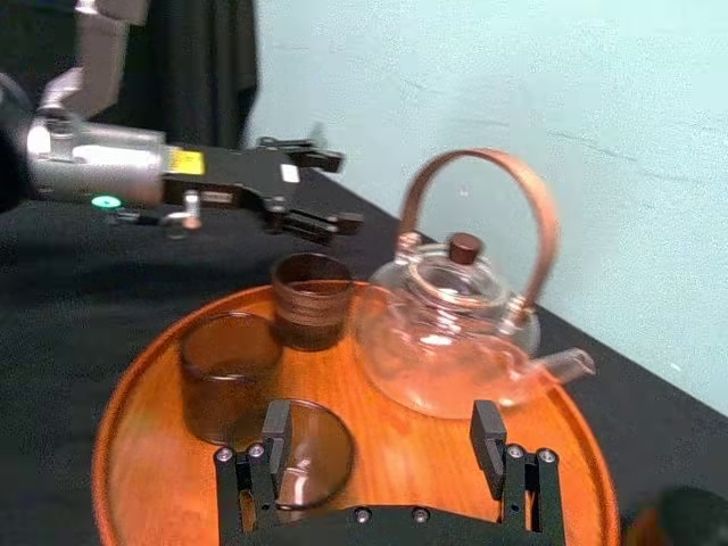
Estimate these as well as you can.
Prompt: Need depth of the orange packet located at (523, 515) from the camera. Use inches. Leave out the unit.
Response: can't see any orange packet

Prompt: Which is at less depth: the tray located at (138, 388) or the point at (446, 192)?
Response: tray located at (138, 388)

